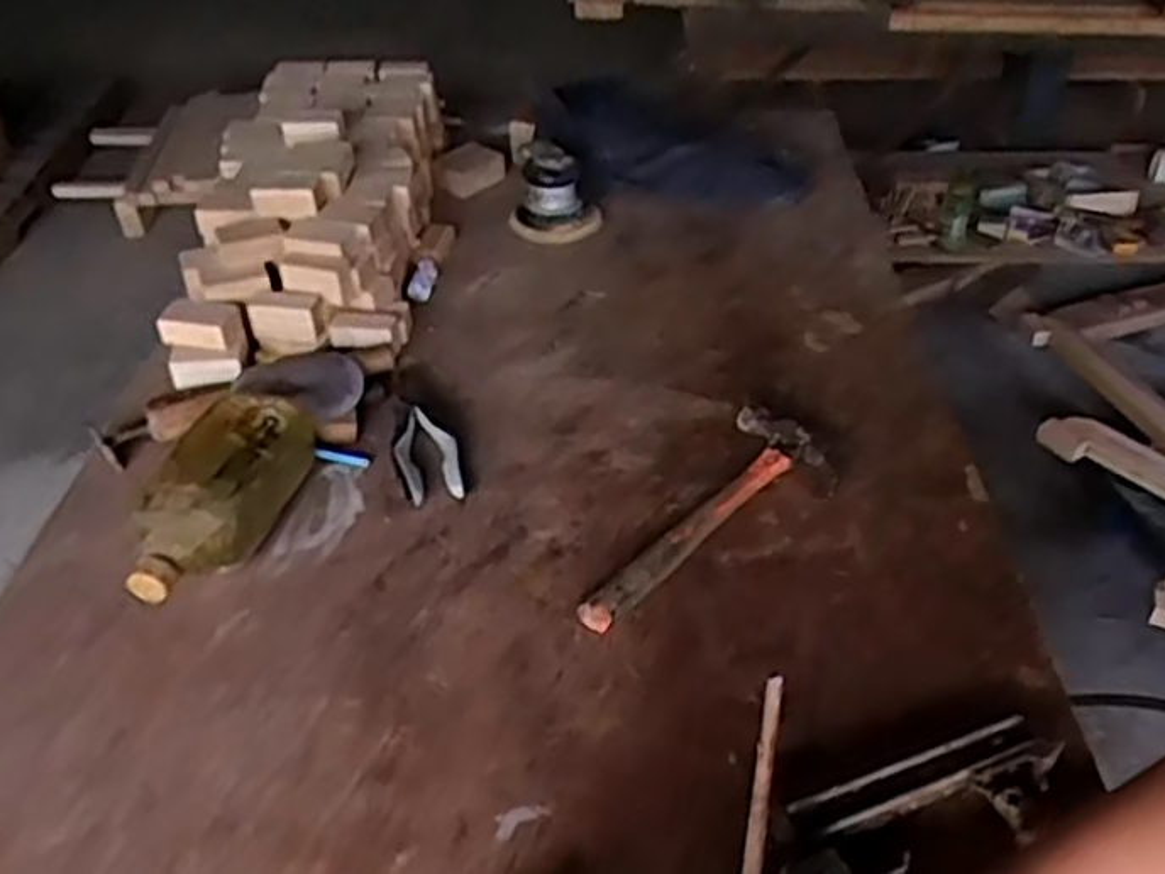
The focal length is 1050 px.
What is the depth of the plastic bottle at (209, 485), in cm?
87.2
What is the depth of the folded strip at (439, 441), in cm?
96.9
